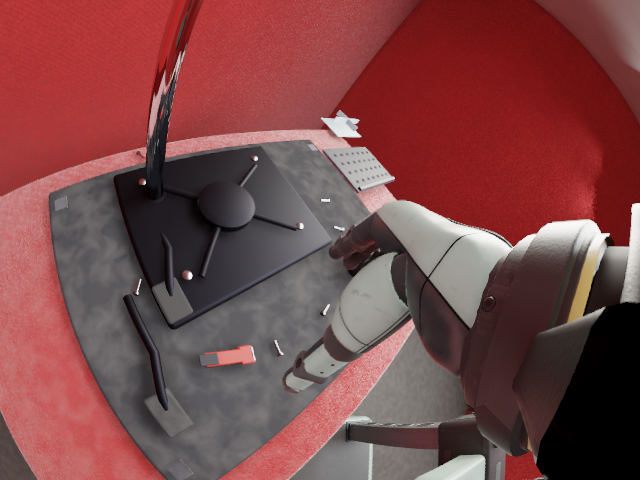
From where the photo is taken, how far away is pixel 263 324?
0.480m

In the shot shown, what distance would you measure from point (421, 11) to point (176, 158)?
239.4cm

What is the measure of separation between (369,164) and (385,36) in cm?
165.6

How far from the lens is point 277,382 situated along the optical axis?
0.425 meters

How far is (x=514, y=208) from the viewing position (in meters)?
1.569

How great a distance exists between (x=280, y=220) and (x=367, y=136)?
2.000 metres

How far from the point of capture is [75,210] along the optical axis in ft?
1.133

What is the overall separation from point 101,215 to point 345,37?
202.8 cm

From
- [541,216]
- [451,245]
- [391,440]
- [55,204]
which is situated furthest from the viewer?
[541,216]

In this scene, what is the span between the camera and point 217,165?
1.989ft

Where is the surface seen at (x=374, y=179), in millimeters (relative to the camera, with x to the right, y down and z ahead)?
(244, -271, 1049)

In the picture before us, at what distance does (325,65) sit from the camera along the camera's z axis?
1680 mm

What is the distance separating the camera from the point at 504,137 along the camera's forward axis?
4.713 feet

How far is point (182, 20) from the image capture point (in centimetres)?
18.6

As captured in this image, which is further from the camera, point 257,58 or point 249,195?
point 257,58

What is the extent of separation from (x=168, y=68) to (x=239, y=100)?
5.079 ft

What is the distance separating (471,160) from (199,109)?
2.138 m

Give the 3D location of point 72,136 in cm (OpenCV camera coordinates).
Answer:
(-139.8, -58.5, 76.6)

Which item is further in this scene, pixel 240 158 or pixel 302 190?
pixel 302 190

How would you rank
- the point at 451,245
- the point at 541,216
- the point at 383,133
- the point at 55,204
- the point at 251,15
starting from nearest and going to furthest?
1. the point at 451,245
2. the point at 55,204
3. the point at 251,15
4. the point at 541,216
5. the point at 383,133

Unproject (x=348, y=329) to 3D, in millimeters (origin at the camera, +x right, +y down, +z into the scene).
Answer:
(12, 37, 96)

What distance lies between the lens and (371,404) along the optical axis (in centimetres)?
122.5

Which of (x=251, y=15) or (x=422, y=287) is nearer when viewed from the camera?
(x=422, y=287)
